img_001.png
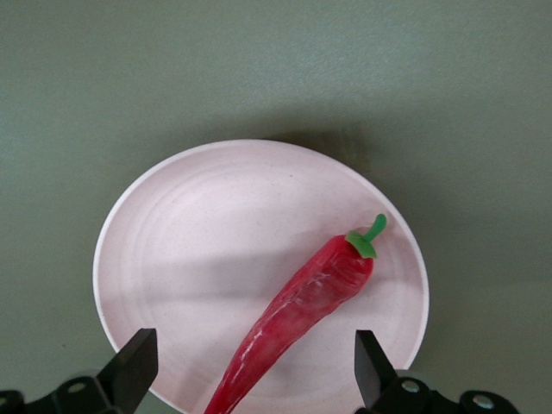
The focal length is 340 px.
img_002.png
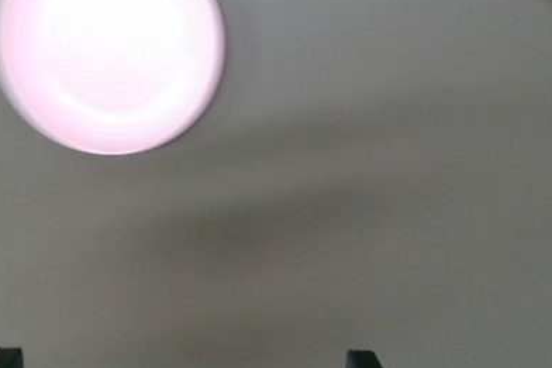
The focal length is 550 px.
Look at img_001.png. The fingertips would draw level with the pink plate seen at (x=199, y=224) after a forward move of 45 mm.
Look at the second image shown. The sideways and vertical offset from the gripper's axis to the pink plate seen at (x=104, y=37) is 94 mm to the left and 138 mm up.
